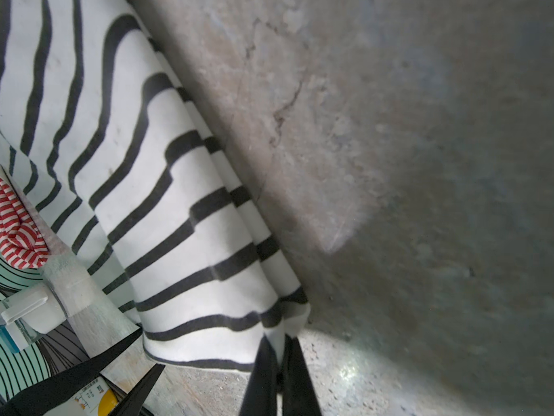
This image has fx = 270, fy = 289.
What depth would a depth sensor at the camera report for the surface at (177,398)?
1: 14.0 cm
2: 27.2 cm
2
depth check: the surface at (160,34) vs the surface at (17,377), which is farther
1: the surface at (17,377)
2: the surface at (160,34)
1
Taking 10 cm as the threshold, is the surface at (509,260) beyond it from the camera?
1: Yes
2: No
2
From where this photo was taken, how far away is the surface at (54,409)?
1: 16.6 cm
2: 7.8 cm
1
